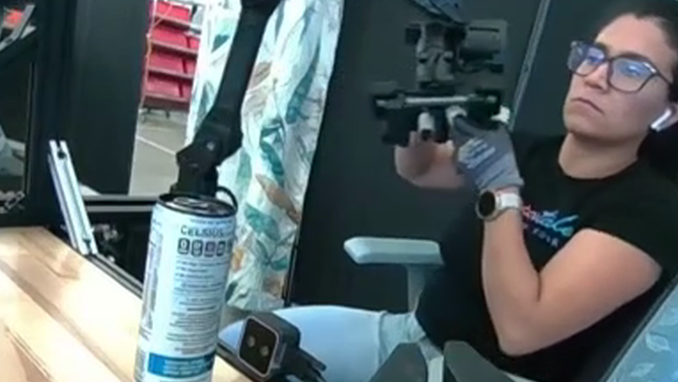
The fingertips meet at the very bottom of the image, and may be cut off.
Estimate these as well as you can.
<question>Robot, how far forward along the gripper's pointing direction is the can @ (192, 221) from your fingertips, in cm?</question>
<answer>28.4 cm.</answer>
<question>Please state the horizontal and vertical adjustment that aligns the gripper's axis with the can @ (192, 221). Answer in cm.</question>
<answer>Left 13.7 cm; down 4.5 cm.</answer>
